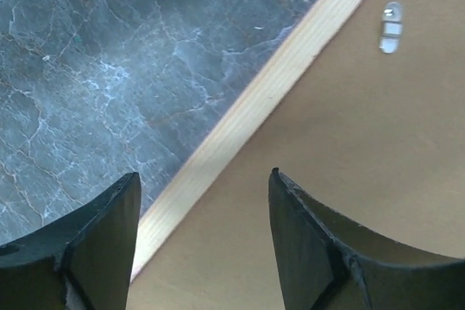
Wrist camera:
Horizontally, the small metal clip is offset from the gripper to the right.
